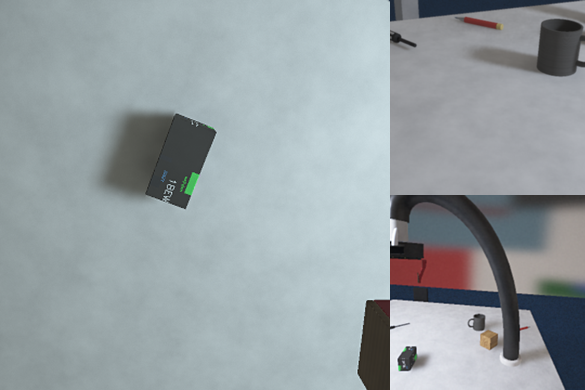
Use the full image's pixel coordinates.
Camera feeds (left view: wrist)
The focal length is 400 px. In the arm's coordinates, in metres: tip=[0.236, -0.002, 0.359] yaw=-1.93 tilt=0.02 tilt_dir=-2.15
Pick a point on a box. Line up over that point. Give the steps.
Box: pixel (181, 161)
Spot straight below the gripper: (183, 166)
Gap right in the picture ≈ -0.002 m
Gap up in the picture ≈ 0.006 m
Picture right, in the arm's axes = (cos(yaw), sin(yaw)) = (cos(-1.93), sin(-1.93)) = (-0.352, -0.936)
Picture up, in the arm's axes = (-sin(yaw), cos(yaw)) = (0.936, -0.352)
Move = gap right × picture right + gap up × picture up = -0.002 × (-0.352, -0.936) + 0.006 × (0.936, -0.352) = (0.006, 0.000) m
Goal = tip + move = (0.236, -0.002) + (0.006, 0.000) = (0.242, -0.002) m
Length of the move = √(0.006² + 0.000²) = 0.006 m
Lined up before the move (within 0.02 m)? 0.006 < 0.02, so yes
